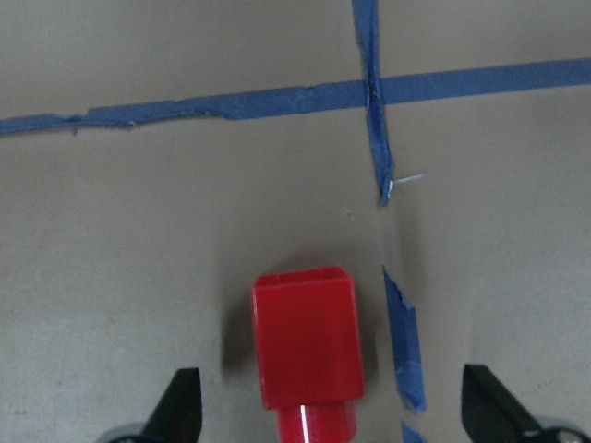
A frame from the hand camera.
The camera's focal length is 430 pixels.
closer to camera (the red block at (306, 341) vs pixel (128, 75)) - the red block at (306, 341)
pixel (26, 18) depth value - 15.8 centimetres
pixel (286, 67) observed depth - 16.1 centimetres
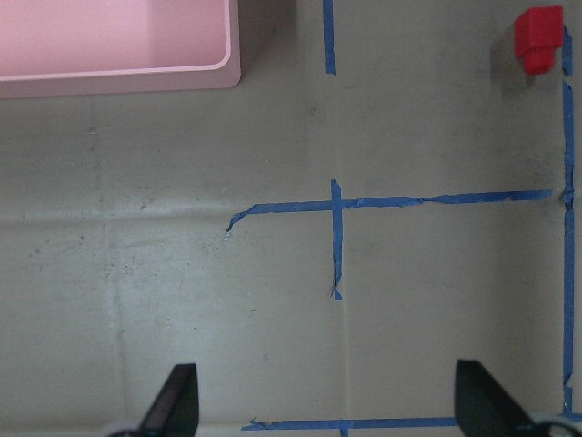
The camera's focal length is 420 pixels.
the red block at (538, 37) depth value - 39.4 centimetres
pixel (343, 286) observed depth - 45.5 centimetres
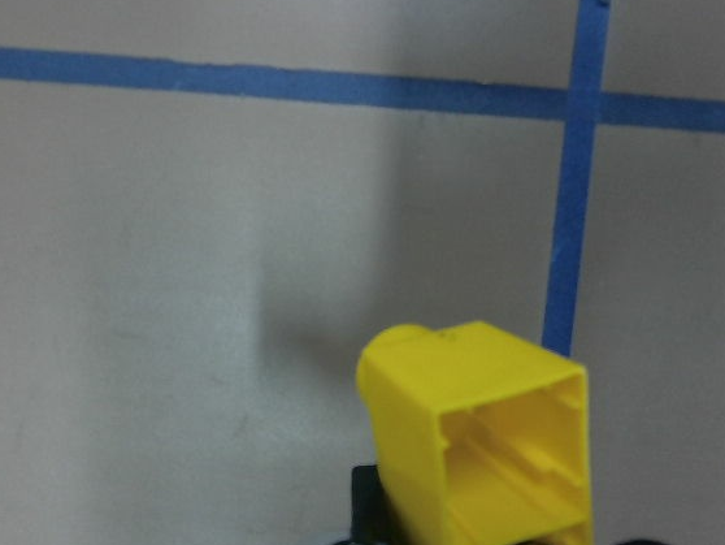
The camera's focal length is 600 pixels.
pixel (318, 463) depth value - 20.8 centimetres
pixel (235, 519) observed depth - 21.0 centimetres
